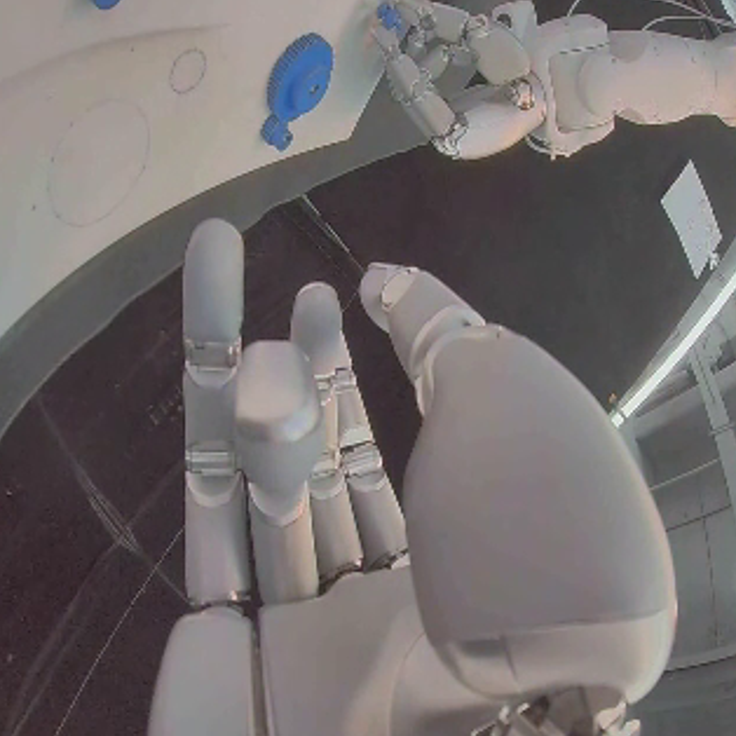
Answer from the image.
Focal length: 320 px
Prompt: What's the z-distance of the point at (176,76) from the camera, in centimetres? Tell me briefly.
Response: The point at (176,76) sits about 13.7cm away.

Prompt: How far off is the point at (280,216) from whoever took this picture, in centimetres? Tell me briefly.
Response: Roughly 91.7cm from the viewpoint.

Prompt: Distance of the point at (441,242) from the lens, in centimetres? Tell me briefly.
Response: That's 98.7cm.

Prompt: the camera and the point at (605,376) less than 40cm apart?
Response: No

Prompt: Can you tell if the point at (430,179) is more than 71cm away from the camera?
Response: Yes

